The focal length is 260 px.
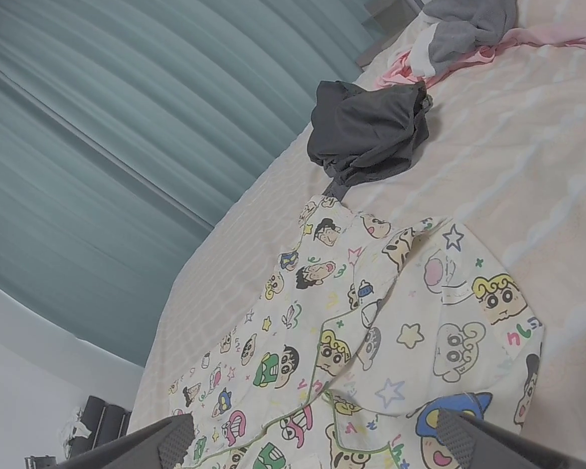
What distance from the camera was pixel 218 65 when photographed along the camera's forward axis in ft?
4.283

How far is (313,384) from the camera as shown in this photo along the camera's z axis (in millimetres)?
224

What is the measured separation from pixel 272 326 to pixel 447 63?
0.615m

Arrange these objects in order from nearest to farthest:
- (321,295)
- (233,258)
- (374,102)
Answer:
(321,295)
(374,102)
(233,258)

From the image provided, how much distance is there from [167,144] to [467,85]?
1.486 meters

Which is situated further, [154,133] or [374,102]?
[154,133]

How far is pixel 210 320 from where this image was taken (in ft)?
1.997

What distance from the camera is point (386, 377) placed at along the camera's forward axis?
18.5 cm

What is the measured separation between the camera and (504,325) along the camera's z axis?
13.7cm

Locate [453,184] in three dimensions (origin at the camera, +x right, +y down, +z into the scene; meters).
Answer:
(0.186, -0.065, 0.276)

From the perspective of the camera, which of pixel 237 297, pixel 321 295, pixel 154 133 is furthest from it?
pixel 154 133

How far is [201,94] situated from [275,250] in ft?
4.049

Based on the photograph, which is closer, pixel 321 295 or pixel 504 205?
pixel 504 205

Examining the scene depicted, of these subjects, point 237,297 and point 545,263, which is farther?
point 237,297

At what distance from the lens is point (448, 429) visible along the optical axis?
6.6 cm

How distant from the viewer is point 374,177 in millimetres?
418

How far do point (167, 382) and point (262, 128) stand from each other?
135.1 centimetres

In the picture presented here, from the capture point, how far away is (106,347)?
1.988 metres

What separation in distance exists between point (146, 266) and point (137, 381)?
1277 millimetres

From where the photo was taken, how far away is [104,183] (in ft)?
4.771

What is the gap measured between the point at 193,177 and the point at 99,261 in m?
0.981

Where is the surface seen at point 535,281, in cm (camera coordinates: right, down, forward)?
(17.9, 2.6, 14.4)

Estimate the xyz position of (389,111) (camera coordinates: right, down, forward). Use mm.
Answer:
(141, -190, 370)
